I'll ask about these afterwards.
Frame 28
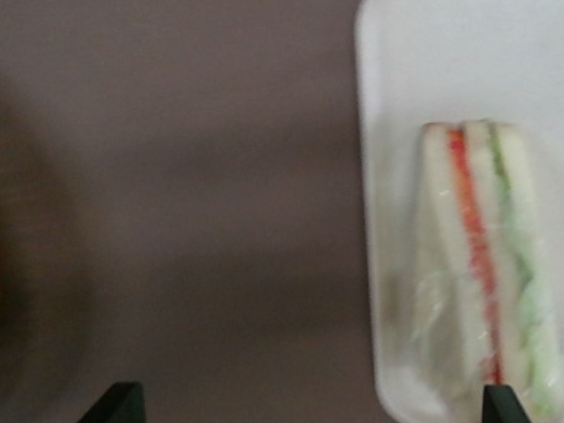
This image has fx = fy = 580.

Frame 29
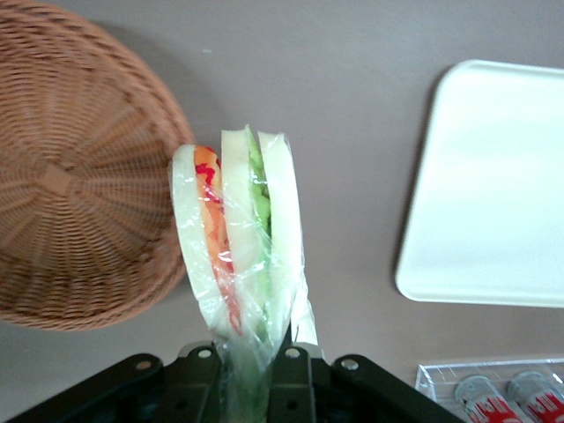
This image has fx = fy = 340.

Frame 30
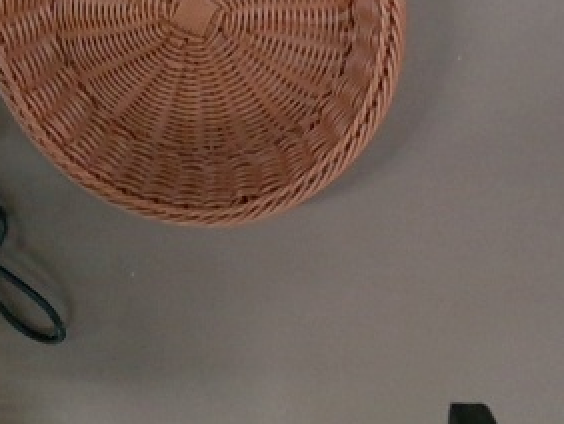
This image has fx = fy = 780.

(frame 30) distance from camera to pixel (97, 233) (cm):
64.7
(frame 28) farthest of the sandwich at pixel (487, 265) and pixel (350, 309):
pixel (350, 309)
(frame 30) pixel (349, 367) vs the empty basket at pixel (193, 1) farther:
pixel (349, 367)
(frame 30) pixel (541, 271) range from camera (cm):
60.2
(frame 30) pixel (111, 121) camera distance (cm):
58.7
